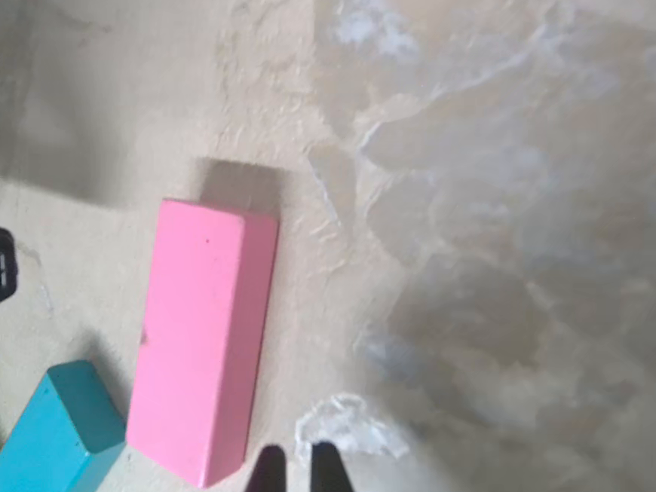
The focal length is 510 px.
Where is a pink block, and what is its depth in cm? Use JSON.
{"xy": [213, 260], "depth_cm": 12.3}
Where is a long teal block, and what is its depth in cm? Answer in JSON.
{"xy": [67, 438], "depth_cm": 14.5}
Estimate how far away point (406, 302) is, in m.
0.111
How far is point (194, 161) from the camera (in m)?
0.148
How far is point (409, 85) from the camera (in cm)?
11.5
